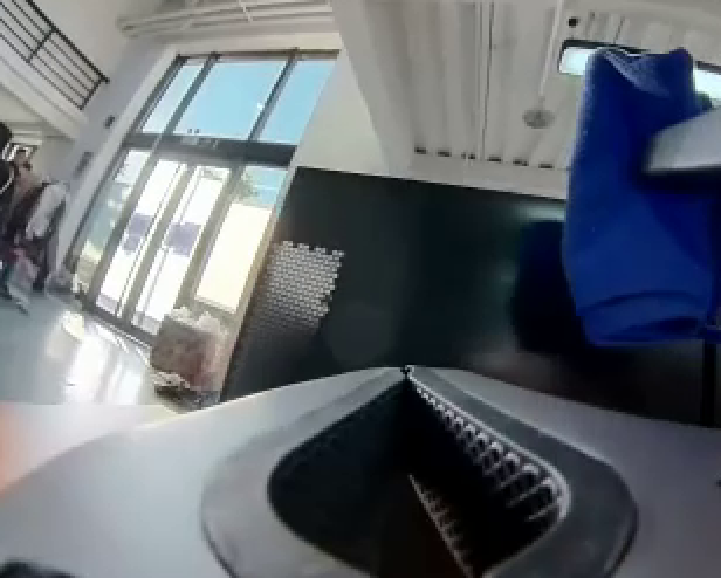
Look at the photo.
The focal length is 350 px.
| depth at the cloth located at [644, 200] (m) | 0.12 |
| measured depth of the fridge located at [410, 296] (m) | 0.26 |
| the surface at [165, 244] minus the surface at [663, 190] depth (m) | 4.34 |
| the surface at [174, 272] camera range (m) | 4.32 |
